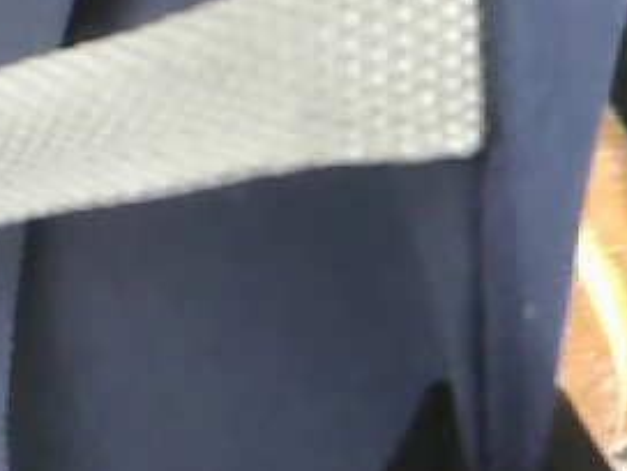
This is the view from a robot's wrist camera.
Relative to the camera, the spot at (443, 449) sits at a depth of 10.1 cm.
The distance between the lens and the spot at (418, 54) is 9.7 cm.
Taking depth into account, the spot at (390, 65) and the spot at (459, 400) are 3.1 cm apart.
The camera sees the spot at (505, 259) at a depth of 9.8 cm.
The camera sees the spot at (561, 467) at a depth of 9.7 cm.
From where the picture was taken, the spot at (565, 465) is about 9.7 cm away.
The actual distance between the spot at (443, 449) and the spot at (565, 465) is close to 1.1 cm.
